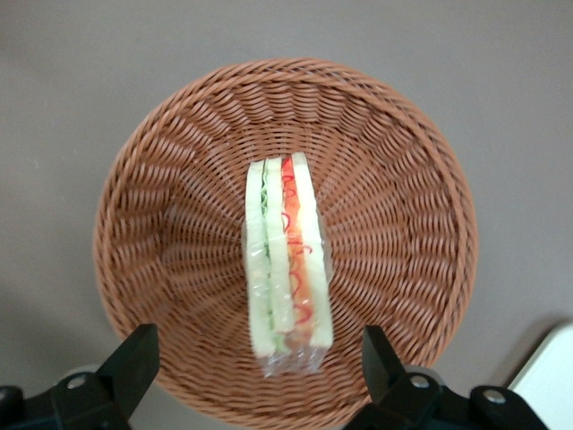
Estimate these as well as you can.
1. To find the basket at (x=160, y=225) in a copy of this photo rotated 180 degrees, should you look on the left or right?
Right
2. With pixel columns counted from the left edge, is the centre column minus the basket at (x=160, y=225)'s column positive or negative?
Positive
